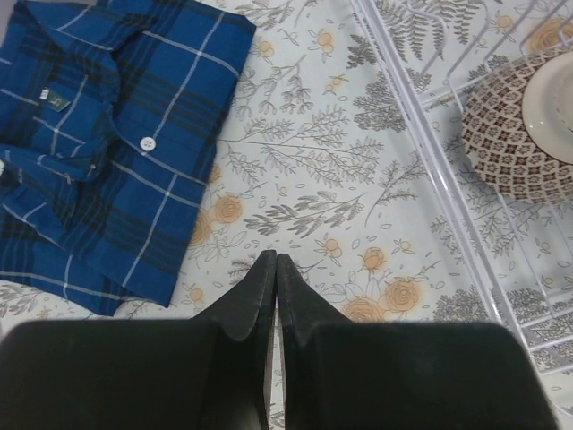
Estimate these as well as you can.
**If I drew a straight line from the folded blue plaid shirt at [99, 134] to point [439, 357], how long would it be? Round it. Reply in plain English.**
35 cm or so.

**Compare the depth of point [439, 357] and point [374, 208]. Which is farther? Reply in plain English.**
Probably point [374, 208].

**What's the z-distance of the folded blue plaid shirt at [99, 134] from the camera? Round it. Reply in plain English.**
Looks like 32 cm.

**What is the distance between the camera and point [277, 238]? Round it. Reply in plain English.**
Roughly 33 cm.

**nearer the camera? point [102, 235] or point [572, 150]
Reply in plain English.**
Point [572, 150] sits closer.

